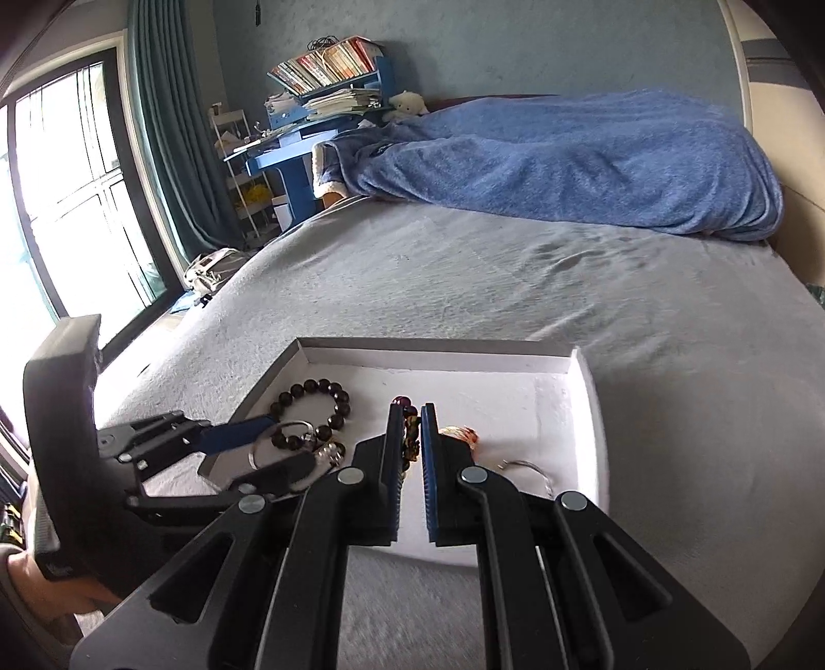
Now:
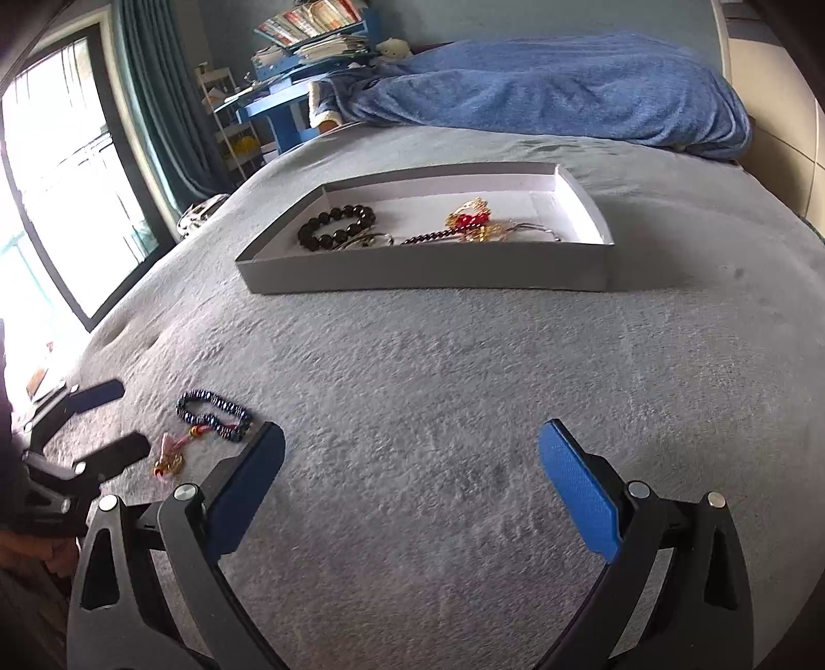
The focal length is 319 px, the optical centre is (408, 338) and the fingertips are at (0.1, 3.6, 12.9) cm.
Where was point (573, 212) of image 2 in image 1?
[582, 435]
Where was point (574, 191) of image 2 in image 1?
[588, 394]
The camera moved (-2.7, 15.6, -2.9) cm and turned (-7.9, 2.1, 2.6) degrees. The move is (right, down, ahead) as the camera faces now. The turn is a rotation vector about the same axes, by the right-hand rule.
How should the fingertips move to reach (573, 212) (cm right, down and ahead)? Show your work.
Same point in image 1: (582, 435)
Lens distortion: too large to triangulate
Depth by eye: about 25.1 cm
Right of the camera: about 15.4 cm
Down from the camera: about -11.8 cm
Offset = (right, down, depth) - fingertips = (15.4, -11.8, 25.1) - (0.1, 3.6, 12.9) = (15.3, -15.4, 12.2) cm
Between the fingers? no
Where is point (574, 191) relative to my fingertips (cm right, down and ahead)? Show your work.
Same point in image 1: (588, 394)
Lens distortion: too large to triangulate
Depth by eye: about 24.5 cm
Right of the camera: about 15.5 cm
Down from the camera: about -13.7 cm
Offset = (right, down, depth) - fingertips = (15.5, -13.7, 24.5) - (0.1, 3.6, 12.9) = (15.4, -17.3, 11.6) cm
Between the fingers? no
